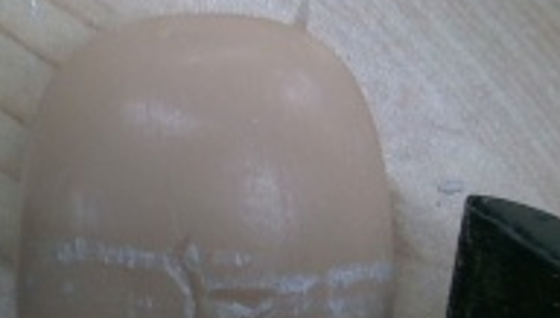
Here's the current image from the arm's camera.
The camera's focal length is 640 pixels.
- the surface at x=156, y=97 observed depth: 75 millimeters
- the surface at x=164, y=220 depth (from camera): 73 millimeters
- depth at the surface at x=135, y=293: 73 millimeters
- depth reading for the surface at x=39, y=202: 75 millimeters
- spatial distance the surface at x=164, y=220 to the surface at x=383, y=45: 58 millimeters
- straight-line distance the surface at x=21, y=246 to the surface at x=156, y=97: 26 millimeters
